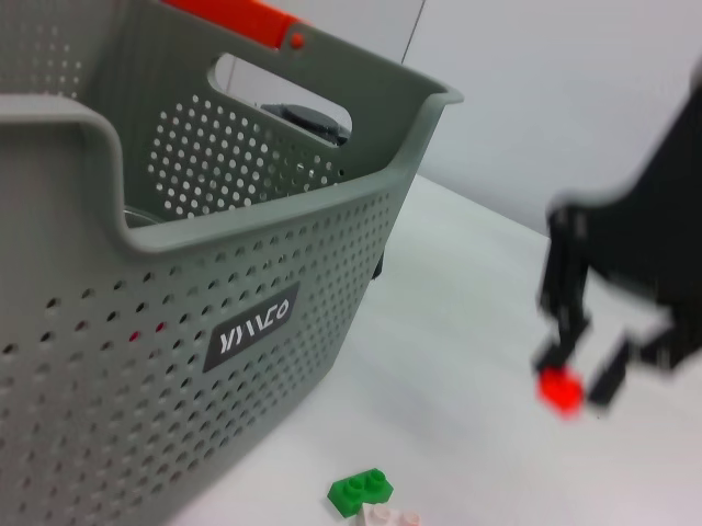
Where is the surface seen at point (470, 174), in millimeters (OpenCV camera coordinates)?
(182, -134, 965)

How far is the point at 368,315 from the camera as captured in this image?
522mm

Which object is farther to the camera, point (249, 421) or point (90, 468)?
point (249, 421)

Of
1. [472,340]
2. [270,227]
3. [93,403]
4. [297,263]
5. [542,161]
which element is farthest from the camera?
[542,161]

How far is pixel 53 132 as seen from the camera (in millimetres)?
134

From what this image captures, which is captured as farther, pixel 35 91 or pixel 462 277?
pixel 462 277

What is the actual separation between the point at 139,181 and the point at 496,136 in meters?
0.588

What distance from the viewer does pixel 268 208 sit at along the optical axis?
0.220 metres

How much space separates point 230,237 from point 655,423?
17.52 inches

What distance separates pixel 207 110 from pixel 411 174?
0.595ft

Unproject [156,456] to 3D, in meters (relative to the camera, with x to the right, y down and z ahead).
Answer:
(-0.068, 0.069, 0.243)

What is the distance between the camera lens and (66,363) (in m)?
0.179

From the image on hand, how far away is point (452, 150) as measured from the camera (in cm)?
96.8

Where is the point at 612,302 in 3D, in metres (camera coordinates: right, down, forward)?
(0.295, 0.039, 0.741)

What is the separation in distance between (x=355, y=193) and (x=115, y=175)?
0.132 meters

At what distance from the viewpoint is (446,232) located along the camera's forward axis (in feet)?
2.520

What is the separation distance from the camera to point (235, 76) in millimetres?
659

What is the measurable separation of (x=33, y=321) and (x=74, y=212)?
31 millimetres

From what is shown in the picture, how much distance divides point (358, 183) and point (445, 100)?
3.04 inches

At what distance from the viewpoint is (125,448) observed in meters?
0.223

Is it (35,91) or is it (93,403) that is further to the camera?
(35,91)

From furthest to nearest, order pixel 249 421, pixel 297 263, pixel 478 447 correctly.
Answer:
1. pixel 478 447
2. pixel 249 421
3. pixel 297 263

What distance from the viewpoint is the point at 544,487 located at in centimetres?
40.4
